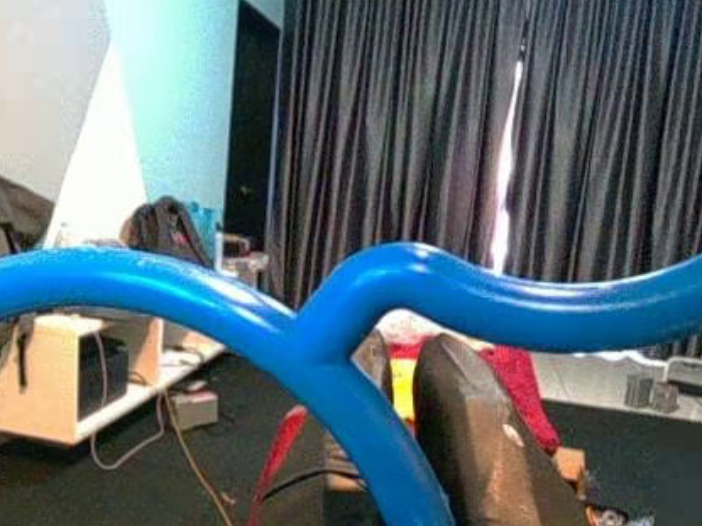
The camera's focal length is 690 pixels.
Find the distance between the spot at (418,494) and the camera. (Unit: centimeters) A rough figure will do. 7cm.
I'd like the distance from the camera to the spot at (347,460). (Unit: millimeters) 71mm.
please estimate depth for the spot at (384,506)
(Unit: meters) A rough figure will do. 0.07m.
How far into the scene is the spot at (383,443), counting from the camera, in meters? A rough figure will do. 0.07m.
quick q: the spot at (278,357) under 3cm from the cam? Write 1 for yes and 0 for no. 0
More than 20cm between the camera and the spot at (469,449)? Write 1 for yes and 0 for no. 0
